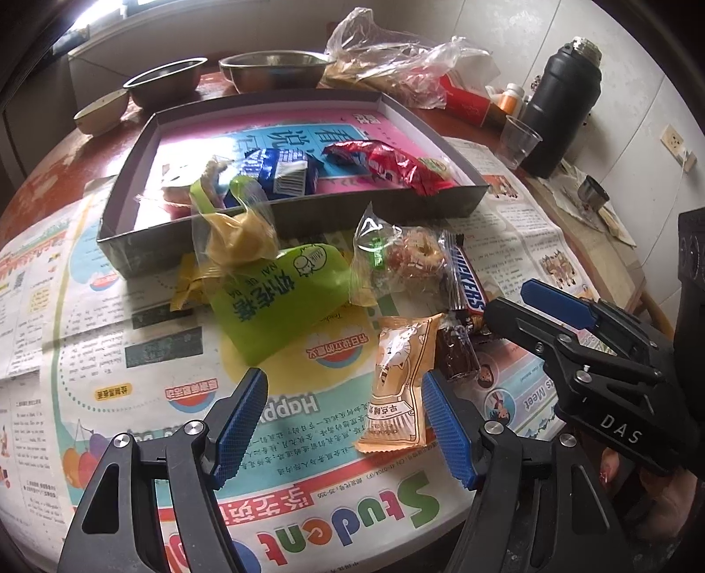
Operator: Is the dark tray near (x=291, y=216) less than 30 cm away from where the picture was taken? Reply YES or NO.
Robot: YES.
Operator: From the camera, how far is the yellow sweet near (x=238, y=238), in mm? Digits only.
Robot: 112
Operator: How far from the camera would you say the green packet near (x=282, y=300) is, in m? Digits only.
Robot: 0.139
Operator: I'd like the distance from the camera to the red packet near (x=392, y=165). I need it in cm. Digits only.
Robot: 18.5
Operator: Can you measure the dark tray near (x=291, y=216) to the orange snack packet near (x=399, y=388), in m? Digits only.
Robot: 0.115
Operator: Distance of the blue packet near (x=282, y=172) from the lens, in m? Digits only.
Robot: 0.162
